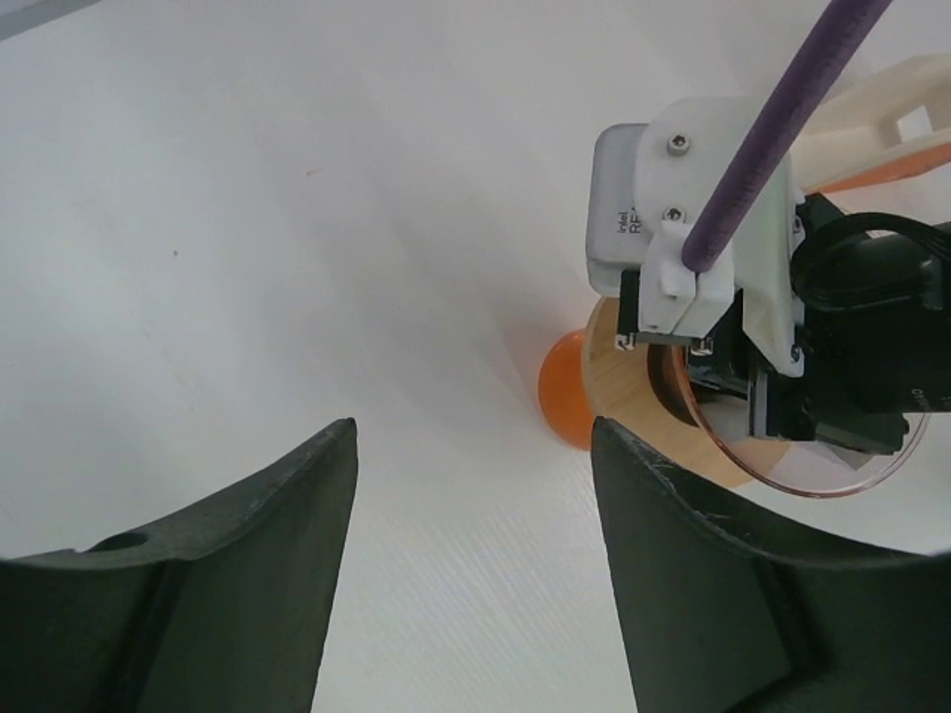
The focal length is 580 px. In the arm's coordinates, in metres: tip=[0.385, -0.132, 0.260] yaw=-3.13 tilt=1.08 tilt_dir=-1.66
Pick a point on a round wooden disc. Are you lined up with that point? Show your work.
Round wooden disc: pixel (618, 389)
Where the gripper would land if it went straight down: (414, 457)
Gap right in the image ≈ 0.087 m
Gap up in the image ≈ 0.027 m
Image right, in the arm's axes = (cos(yaw), sin(yaw)) = (cos(-3.13), sin(-3.13)) = (-1.000, -0.012)
Image up, in the arm's axes = (-sin(yaw), cos(yaw)) = (0.012, -1.000)
Move = gap right × image right + gap up × image up = 0.087 × (-1.000, -0.012) + 0.027 × (0.012, -1.000) = (-0.087, -0.028) m
Goal = tip + move = (0.385, -0.132) + (-0.087, -0.028) = (0.298, -0.160) m
Length of the move = √((-0.087)² + (-0.028)²) = 0.091 m
Lined up (within 0.02 m)? 0.091 ≥ 0.02, so no
